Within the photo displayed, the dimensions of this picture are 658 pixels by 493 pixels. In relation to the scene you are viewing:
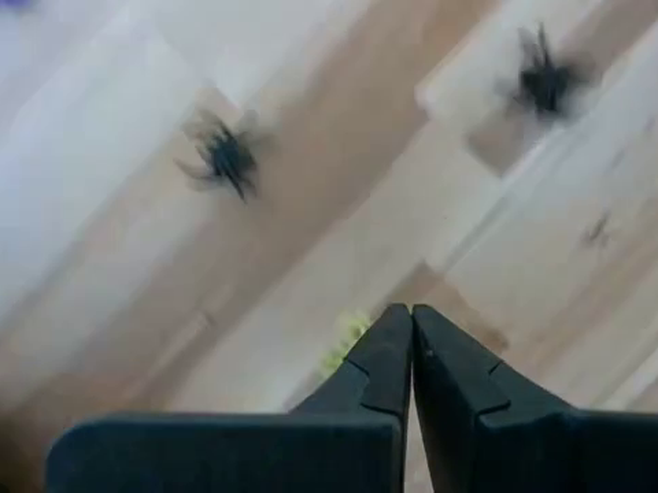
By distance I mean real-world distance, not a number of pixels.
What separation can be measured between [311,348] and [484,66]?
120 mm

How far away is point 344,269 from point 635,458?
5.17 inches

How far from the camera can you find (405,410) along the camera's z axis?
59 millimetres

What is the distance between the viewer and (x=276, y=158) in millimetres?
167

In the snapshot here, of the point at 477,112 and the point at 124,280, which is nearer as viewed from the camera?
the point at 477,112

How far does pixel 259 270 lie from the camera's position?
0.552 ft

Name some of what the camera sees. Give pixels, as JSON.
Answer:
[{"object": "yellow-green trinket", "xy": [347, 341]}]

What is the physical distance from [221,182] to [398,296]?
0.256 feet

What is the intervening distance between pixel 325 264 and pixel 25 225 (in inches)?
4.68

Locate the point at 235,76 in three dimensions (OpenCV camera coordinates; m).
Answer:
(-0.034, -0.063, 0.169)

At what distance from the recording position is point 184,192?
17.3cm

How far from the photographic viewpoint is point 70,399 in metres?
0.182

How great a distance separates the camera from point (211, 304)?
0.171 meters

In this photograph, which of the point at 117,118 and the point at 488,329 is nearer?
the point at 488,329

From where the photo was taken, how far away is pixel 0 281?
0.610 ft

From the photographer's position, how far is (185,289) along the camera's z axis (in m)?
0.173

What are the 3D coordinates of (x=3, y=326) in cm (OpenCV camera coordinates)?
(-12.7, 3.2, 18.6)
